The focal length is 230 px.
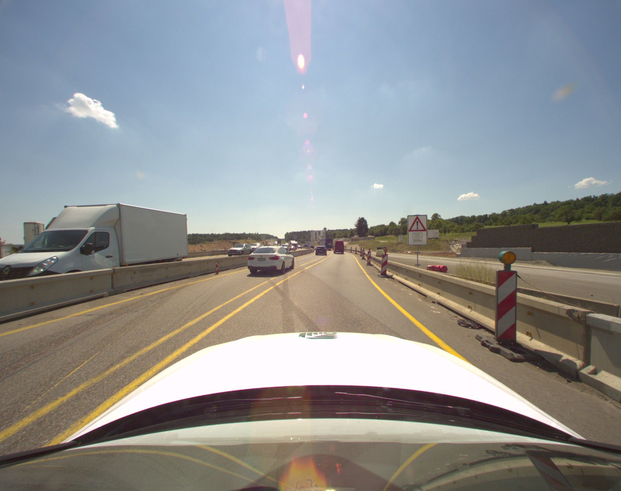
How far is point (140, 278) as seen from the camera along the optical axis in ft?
27.0

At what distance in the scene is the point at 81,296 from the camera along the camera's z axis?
619 centimetres

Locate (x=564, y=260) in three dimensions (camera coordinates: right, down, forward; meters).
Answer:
(28.08, 1.75, 26.12)

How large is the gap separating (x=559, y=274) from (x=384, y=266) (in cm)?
1743

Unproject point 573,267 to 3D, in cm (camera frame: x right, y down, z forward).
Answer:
(2562, 231, 2303)

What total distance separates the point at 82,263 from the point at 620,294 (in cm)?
2276

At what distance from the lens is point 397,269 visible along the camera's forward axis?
11029 millimetres

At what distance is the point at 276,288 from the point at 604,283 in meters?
20.5

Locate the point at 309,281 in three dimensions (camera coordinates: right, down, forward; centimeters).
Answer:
(-24, 154, 964)

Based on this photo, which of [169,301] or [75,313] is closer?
[75,313]

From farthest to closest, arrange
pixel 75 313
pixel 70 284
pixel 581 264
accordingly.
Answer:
pixel 581 264, pixel 70 284, pixel 75 313

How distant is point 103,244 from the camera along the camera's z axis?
7.94 m

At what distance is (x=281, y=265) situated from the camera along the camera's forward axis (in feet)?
40.0

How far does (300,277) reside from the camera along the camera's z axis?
35.8ft

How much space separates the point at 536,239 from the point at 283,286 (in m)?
35.5

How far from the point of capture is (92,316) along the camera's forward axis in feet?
16.1

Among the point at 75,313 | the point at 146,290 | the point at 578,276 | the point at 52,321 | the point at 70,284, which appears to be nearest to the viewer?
the point at 52,321

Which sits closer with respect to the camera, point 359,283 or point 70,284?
point 70,284

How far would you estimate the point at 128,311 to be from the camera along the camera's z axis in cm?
528

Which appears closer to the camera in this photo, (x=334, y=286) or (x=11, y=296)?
(x=11, y=296)

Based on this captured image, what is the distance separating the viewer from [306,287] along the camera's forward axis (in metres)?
8.30

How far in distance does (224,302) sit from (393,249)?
72108 millimetres

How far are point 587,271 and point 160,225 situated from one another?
111ft
